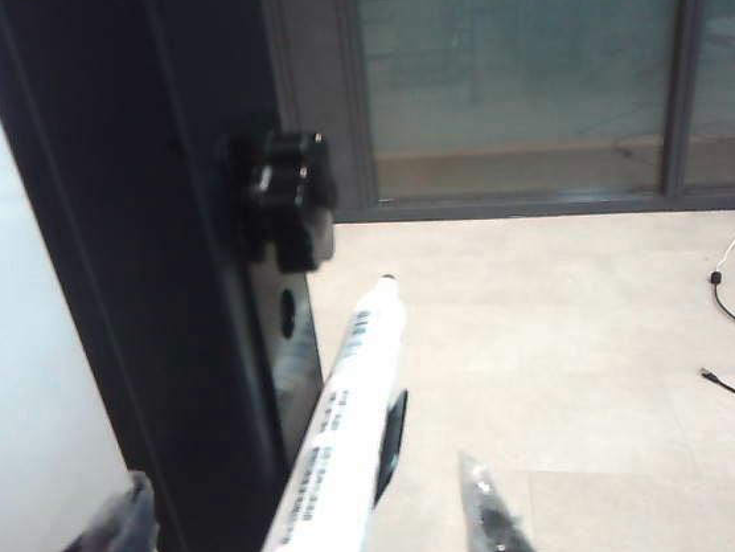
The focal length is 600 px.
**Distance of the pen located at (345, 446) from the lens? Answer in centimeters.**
10.7

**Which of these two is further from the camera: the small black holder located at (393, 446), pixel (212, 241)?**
small black holder located at (393, 446)

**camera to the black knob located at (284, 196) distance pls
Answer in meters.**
0.086

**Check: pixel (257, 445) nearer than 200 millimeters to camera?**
yes

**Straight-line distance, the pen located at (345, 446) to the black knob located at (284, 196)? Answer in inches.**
1.9

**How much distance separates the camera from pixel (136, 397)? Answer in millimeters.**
98

